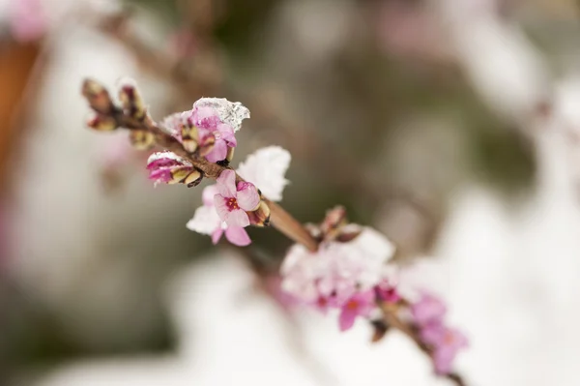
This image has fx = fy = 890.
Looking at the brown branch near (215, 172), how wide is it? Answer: 3 mm
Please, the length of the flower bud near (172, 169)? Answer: 11 mm
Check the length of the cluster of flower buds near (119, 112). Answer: 17 mm
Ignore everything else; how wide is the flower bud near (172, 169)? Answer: 6 mm
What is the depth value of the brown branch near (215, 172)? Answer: 174 mm
